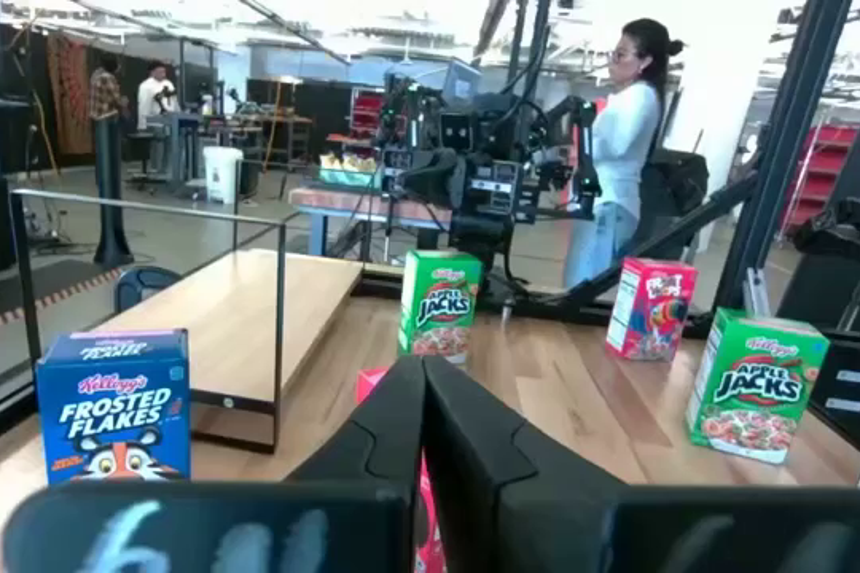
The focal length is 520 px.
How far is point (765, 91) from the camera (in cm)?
386.6
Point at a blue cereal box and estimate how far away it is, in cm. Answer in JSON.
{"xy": [112, 374], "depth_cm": 26.6}
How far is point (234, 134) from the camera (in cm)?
446.4
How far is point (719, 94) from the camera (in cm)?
393.0
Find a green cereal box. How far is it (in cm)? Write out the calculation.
Pixel: (763, 357)
Opposite edges: (735, 452), (774, 319)
Apparent size = √((774 - 735)² + (452 - 319)²) = 139 px
Actual size ≈ 12.3 cm
Depth = focal length × actual size / apparent size = 520 × 12.3 / 139 = 46.0 cm
